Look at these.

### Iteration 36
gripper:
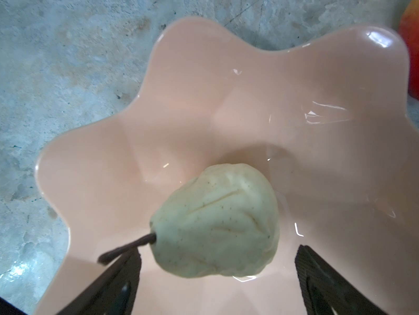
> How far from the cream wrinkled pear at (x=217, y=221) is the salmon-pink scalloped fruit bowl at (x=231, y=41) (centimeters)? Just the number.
8.7
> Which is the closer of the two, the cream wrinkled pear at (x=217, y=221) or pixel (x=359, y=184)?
cream wrinkled pear at (x=217, y=221)
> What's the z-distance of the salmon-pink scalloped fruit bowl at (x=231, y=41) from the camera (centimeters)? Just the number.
9.3
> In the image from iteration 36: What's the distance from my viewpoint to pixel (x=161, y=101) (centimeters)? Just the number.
10.9
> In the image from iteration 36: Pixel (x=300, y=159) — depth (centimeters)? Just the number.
13.2

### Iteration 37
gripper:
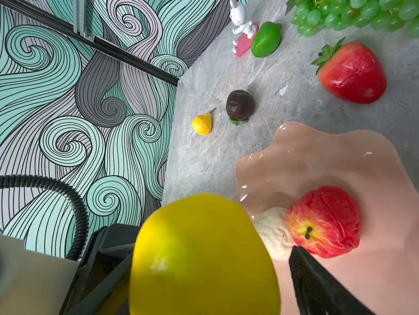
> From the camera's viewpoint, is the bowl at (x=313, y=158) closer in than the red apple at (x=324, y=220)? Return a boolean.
false

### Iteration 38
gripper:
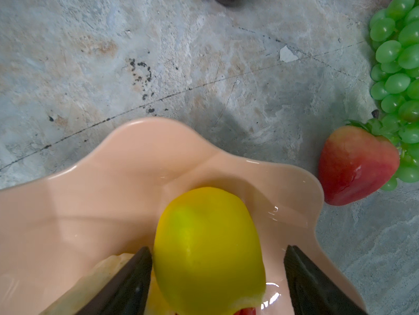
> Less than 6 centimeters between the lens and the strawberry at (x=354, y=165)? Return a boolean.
false
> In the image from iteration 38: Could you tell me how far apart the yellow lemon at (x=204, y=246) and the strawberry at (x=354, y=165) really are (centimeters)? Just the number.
13.8

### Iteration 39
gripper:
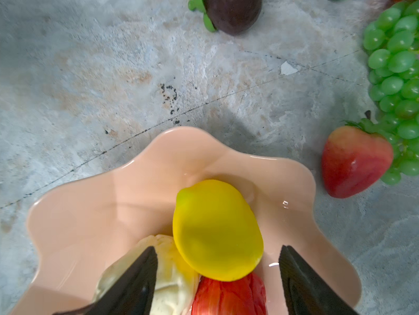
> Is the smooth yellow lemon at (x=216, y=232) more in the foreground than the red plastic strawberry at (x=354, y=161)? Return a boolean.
true

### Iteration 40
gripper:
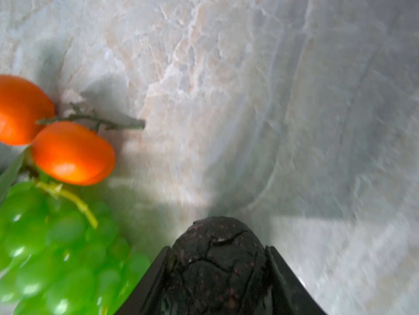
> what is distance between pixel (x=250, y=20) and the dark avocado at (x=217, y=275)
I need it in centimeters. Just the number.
12.3

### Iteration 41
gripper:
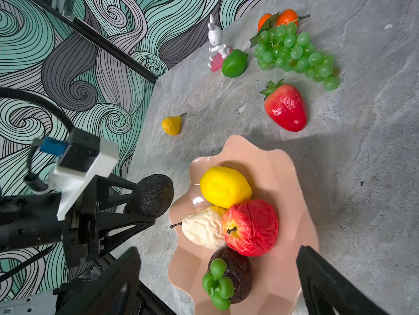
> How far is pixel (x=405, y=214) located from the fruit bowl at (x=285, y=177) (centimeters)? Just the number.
11.9
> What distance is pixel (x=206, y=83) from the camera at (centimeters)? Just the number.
52.6
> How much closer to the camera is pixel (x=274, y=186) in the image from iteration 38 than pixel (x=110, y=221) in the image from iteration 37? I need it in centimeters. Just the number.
56.5
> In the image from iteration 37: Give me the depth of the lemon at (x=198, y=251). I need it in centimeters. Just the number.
6.5
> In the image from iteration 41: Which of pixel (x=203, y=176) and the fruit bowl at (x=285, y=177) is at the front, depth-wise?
fruit bowl at (x=285, y=177)
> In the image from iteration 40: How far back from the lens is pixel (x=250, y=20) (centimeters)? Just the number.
10.1
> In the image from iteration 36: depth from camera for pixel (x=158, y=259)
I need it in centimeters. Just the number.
7.9
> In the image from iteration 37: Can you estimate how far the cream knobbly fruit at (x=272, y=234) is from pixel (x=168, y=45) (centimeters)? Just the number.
73.7
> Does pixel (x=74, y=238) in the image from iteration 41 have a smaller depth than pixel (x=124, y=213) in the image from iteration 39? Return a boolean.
false
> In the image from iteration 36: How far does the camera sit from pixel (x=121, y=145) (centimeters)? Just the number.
11.4
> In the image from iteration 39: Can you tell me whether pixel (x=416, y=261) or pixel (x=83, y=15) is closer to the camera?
pixel (x=83, y=15)
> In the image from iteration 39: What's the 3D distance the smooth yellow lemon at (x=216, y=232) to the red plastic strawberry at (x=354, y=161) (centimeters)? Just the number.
14.6
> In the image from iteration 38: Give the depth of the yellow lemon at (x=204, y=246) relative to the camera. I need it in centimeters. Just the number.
9.1
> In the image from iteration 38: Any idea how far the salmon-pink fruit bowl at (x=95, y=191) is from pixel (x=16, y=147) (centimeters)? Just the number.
8.1
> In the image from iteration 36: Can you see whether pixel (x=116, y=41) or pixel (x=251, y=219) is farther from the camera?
pixel (x=116, y=41)
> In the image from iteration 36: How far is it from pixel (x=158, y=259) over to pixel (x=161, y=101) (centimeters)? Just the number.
8.0
